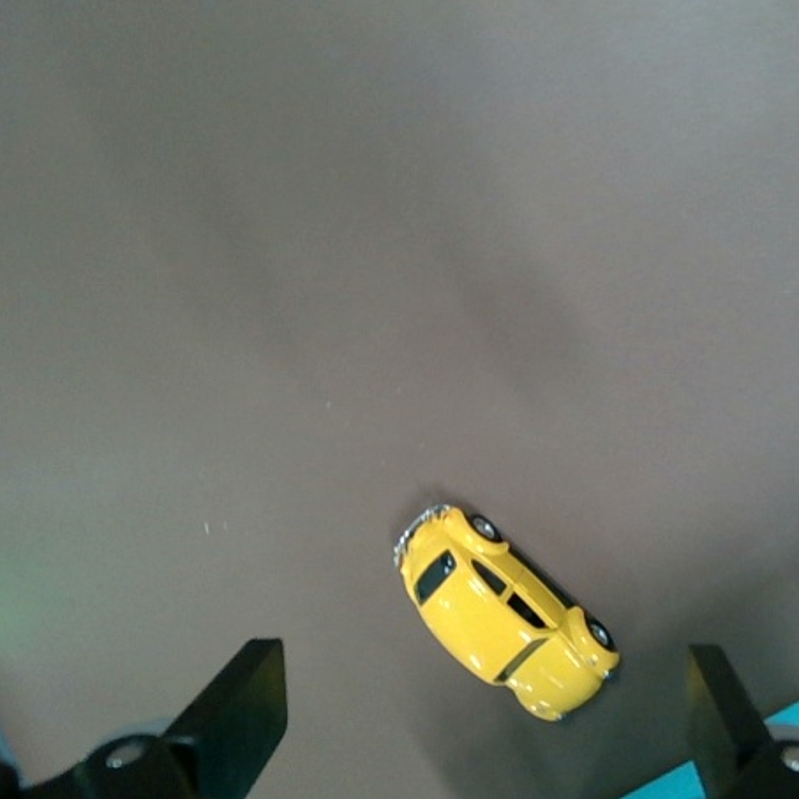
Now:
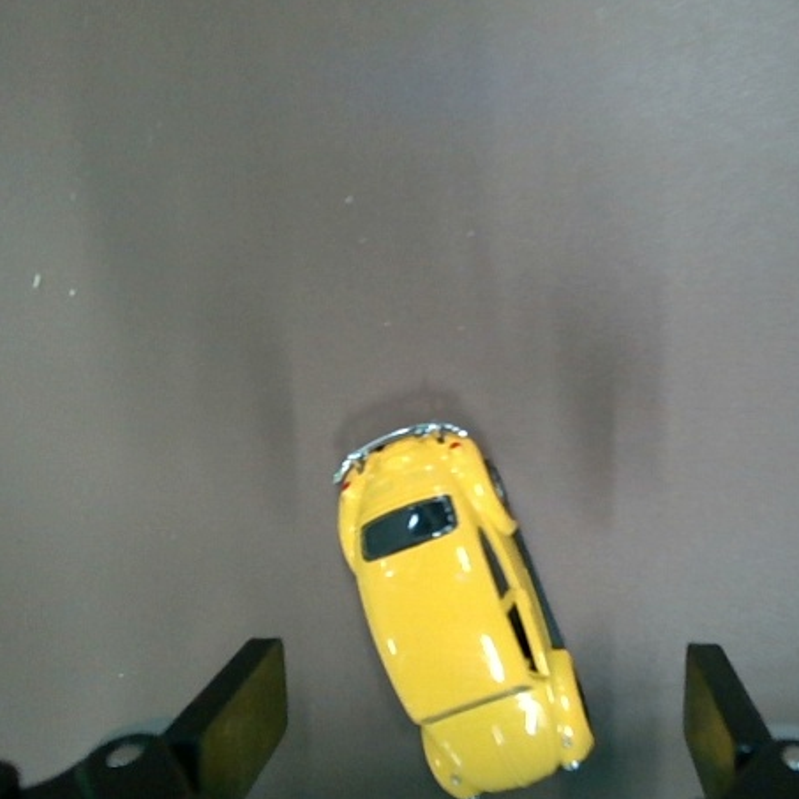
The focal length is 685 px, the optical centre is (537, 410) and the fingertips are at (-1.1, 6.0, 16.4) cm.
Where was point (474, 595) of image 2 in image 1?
[484, 599]
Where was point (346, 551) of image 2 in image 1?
[414, 601]
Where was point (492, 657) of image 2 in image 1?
[515, 628]
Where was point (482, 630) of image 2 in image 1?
[498, 617]
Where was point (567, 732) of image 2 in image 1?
[593, 658]
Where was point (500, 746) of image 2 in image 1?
[553, 679]
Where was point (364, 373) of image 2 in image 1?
[384, 496]
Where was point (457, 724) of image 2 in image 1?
[520, 675]
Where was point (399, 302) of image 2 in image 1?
[383, 448]
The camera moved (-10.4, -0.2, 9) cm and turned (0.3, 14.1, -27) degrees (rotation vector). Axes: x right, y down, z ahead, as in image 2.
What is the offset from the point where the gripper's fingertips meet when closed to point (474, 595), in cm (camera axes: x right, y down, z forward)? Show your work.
Match in image 1: (484, 599)
Lens distortion: small
With the camera's turn undone = (484, 599) rotated by (-0.3, -14.1, 27) degrees = (225, 527)
Disparity in x = 225 − 474 = -249 px
Pixels from centre = 225 − 537 = -312 px
Depth = (focal length × move right − pixels from centre × move ahead) / disparity = (685 × (-10.4) − (-312) × 9) / (-249) = (-7124 − (-2808)) / (-249) = -4316 / (-249) = 17.3 cm
Right of the camera = (x − centre x) × depth / focal length = (474 − 537) × 17.3 / 685 = -1.6 cm
Down from the camera = (y − centre y) × depth / focal length = (595 − 410) × 17.3 / 685 = 4.7 cm
Offset = (right, down, depth) − fingertips = (-1.6, 4.7, 17.3) − (-1.1, 6.0, 16.4) = (-0.5, -1.3, 0.9) cm
Between the fingers? maybe
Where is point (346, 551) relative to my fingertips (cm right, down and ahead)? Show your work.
Match in image 1: (414, 601)
Lens distortion: small
With the camera's turn undone = (414, 601) rotated by (-0.3, -14.1, 27) degrees = (149, 497)
Disparity in x = 149 − 346 = -197 px
Pixels from centre = 149 − 537 = -388 px
Depth = (focal length × move right − pixels from centre × move ahead) / disparity = (685 × (-10.4) − (-388) × 9) / (-197) = (-7124 − (-3492)) / (-197) = -3632 / (-197) = 18.4 cm
Right of the camera = (x − centre x) × depth / focal length = (346 − 537) × 18.4 / 685 = -5.1 cm
Down from the camera = (y − centre y) × depth / focal length = (551 − 410) × 18.4 / 685 = 3.8 cm
Offset = (right, down, depth) − fingertips = (-5.1, 3.8, 18.4) − (-1.1, 6.0, 16.4) = (-4.0, -2.2, 2.0) cm
Between the fingers? no
